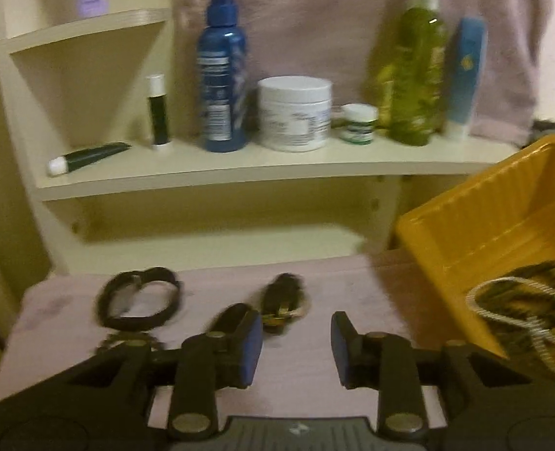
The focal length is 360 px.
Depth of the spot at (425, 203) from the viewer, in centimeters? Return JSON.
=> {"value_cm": 33.4}
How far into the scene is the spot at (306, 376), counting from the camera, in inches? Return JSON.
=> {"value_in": 9.1}
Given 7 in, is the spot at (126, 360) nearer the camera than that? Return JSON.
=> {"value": true}
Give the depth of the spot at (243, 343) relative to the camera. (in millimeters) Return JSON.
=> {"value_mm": 101}
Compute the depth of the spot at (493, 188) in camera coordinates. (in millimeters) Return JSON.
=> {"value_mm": 301}
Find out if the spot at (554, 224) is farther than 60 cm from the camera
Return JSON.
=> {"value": false}
